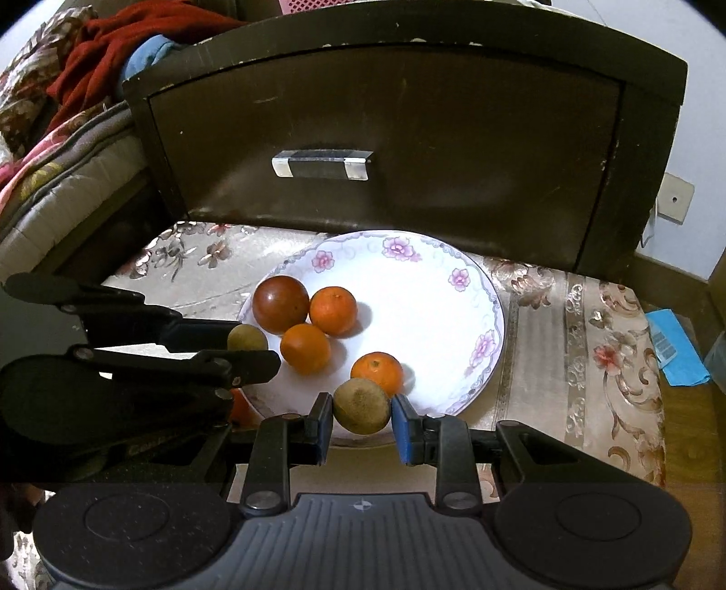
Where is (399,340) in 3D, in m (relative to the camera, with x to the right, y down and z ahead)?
(0.023, 0.014, 0.231)

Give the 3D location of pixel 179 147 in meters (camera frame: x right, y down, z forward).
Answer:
(-0.214, -0.198, 0.306)

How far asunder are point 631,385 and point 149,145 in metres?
0.55

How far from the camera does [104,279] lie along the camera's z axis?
1.107ft

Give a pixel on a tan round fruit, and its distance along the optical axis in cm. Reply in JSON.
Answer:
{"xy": [362, 405], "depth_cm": 13.5}

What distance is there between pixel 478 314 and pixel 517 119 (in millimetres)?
139

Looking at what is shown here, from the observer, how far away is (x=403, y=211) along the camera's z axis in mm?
277

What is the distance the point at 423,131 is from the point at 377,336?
15.5cm

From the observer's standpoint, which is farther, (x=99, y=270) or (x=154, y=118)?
(x=99, y=270)

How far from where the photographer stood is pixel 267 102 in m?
0.24

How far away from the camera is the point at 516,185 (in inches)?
8.62

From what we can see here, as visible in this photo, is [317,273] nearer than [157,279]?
Yes

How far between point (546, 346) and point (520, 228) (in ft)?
0.31

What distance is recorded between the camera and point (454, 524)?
49mm

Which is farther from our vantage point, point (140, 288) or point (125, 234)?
point (125, 234)

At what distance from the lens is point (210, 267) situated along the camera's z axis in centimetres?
32.4

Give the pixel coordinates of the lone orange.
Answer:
(377, 371)

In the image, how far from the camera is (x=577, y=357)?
0.20m

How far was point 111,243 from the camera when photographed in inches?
13.46
